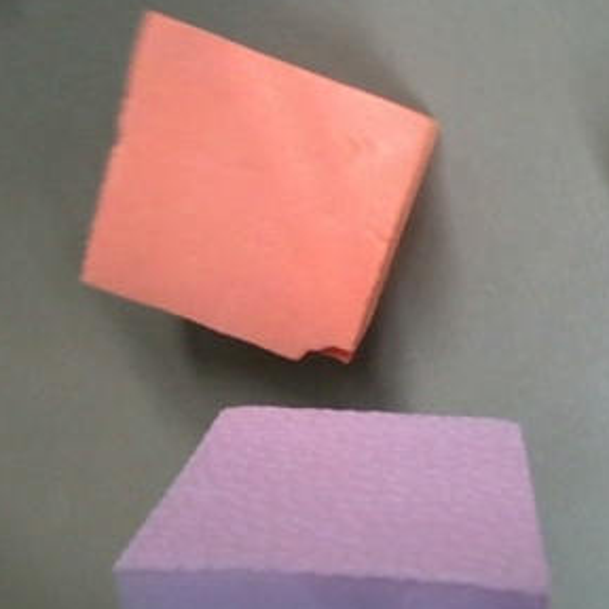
**Trimming the image from the top edge downward, which of the orange foam cube at <261, 185> or the lilac-pink foam cube at <337, 582> stays visible longer?
a. the lilac-pink foam cube b. the orange foam cube**
a.

**In pixel coordinates with the origin at the top-left and y increasing downward, which has the smaller y value: the lilac-pink foam cube at <337, 582> or the orange foam cube at <261, 185>?
a. the lilac-pink foam cube b. the orange foam cube**
b.

**Would a stick that only spans the distance from the camera to the lilac-pink foam cube at <337, 582> be long enough to touch the orange foam cube at <261, 185> from the camera?
a. no b. yes**
a.

